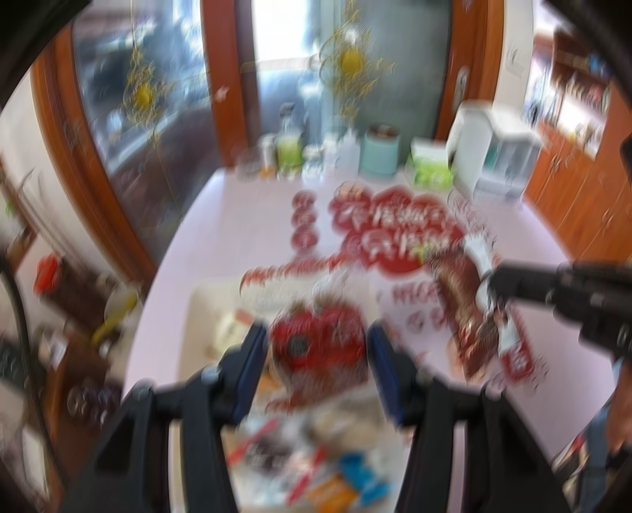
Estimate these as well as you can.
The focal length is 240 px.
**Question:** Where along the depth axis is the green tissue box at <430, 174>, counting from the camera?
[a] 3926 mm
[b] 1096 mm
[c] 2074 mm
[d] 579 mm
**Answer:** d

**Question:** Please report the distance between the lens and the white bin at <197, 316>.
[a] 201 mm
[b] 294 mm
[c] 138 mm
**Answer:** b

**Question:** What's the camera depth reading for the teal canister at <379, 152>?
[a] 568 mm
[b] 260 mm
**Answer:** a

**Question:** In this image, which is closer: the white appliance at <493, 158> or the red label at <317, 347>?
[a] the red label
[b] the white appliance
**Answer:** a

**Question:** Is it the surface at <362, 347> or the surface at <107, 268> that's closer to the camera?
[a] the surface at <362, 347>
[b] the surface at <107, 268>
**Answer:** a

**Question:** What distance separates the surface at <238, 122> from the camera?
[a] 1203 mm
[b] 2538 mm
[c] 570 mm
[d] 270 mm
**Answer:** c

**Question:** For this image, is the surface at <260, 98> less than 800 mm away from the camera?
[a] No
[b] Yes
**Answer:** b

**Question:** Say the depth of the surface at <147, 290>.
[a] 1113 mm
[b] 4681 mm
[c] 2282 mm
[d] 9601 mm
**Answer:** a

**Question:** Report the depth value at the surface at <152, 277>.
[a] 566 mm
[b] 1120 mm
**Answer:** b

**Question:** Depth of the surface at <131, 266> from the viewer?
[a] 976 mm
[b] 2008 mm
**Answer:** a

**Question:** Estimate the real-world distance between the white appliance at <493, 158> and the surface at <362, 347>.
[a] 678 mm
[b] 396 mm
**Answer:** a

